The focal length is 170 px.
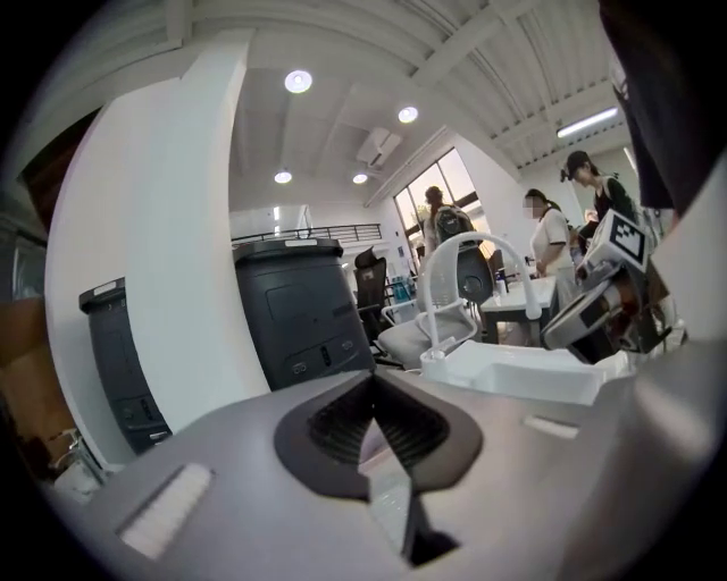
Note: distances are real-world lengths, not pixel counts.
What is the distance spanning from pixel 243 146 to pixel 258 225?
245.0 centimetres

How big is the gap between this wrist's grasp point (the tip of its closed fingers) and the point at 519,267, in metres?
0.302

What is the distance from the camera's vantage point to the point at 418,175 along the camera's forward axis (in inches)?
214.09

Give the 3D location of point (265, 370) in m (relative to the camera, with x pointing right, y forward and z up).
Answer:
(-0.352, 0.507, -0.289)

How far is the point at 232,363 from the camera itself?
256 mm

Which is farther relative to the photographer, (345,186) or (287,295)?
(345,186)

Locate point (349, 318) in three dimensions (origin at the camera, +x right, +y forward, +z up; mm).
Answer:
(-81, 773, -142)

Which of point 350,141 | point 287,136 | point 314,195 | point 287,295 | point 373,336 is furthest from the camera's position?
point 314,195

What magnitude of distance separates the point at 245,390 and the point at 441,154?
21.788 feet

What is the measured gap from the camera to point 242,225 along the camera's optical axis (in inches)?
179.55

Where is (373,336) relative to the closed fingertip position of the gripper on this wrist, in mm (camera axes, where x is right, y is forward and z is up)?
(41, 1181, -327)

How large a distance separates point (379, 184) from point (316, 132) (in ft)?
10.370

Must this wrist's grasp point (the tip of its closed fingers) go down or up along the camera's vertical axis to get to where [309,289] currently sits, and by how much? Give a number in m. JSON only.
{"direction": "up", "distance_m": 0.044}

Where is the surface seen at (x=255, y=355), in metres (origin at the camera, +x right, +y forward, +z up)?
(-0.333, 0.437, -0.204)

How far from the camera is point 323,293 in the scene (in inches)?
27.51

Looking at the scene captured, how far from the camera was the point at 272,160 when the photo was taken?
428.2cm

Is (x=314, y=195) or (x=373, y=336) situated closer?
(x=373, y=336)

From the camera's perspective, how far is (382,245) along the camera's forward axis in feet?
23.161

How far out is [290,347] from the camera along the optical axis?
57.3 cm

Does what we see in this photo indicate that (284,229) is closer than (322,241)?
No

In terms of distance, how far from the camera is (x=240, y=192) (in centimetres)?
422.0

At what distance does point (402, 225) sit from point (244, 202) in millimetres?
5904

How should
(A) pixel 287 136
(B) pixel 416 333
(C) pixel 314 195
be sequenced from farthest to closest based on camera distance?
(C) pixel 314 195 → (A) pixel 287 136 → (B) pixel 416 333

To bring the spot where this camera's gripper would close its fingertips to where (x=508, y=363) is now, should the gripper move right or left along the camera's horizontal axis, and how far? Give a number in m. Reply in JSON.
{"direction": "right", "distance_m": 0.371}

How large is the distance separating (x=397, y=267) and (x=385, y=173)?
378.7cm

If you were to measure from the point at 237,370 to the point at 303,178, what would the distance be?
673.1 centimetres

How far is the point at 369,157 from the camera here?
15.848ft
